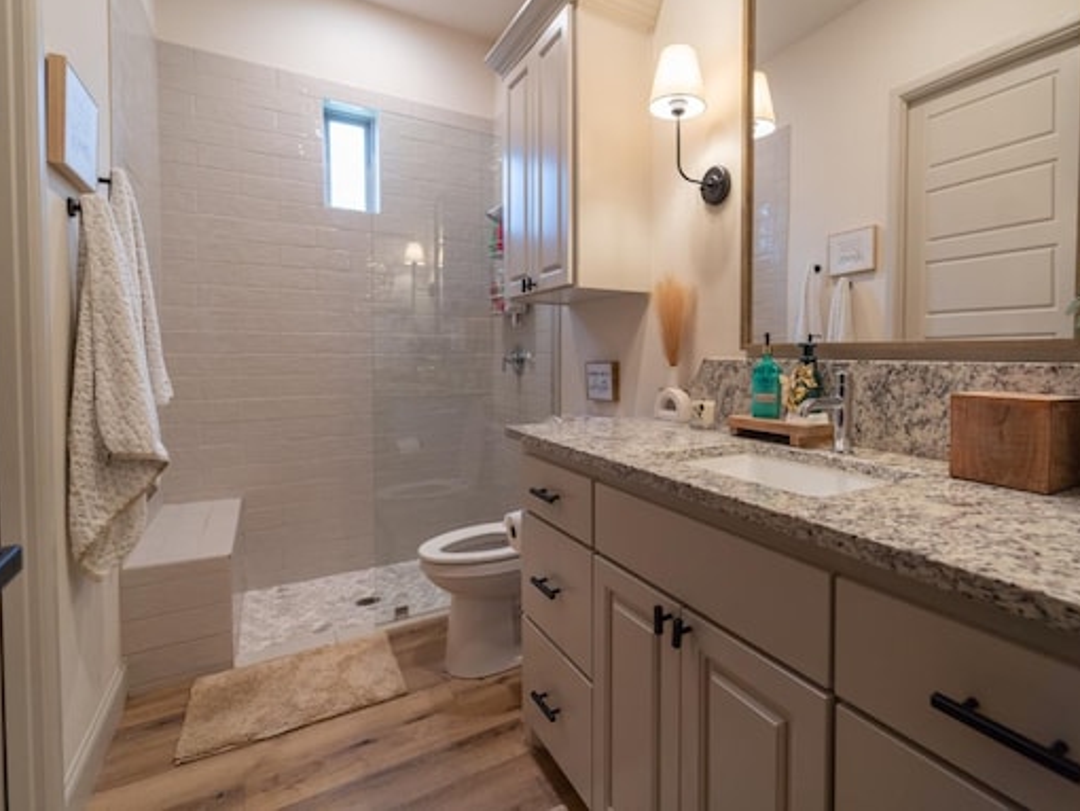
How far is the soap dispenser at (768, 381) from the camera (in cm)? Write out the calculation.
Endpoints: (766, 333), (765, 419)
Physical size ~ 22.3 cm
Size in the image = sqrt((766 - 765)**2 + (419 - 333)**2) = 86 px
Focal length ~ 540 px
Distance from the camera = focal length * physical size / size in the image = 540 * 22.3 / 86 = 140.0 cm
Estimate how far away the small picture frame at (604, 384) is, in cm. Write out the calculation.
Endpoints: (602, 359), (602, 402)
Physical size ~ 17.2 cm
Size in the image = 402 - 359 = 43 px
Distance from the camera = focal length * physical size / size in the image = 540 * 17.2 / 43 = 216.0 cm
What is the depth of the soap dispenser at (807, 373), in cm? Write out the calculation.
Endpoints: (811, 335), (797, 410)
Physical size ~ 19.3 cm
Size in the image = sqrt((811 - 797)**2 + (410 - 335)**2) = 76 px
Distance from the camera = focal length * physical size / size in the image = 540 * 19.3 / 76 = 137.1 cm
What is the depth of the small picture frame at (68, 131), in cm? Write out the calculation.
Endpoints: (66, 58), (66, 181)
Physical size ~ 28.6 cm
Size in the image = 181 - 58 = 123 px
Distance from the camera = focal length * physical size / size in the image = 540 * 28.6 / 123 = 125.6 cm
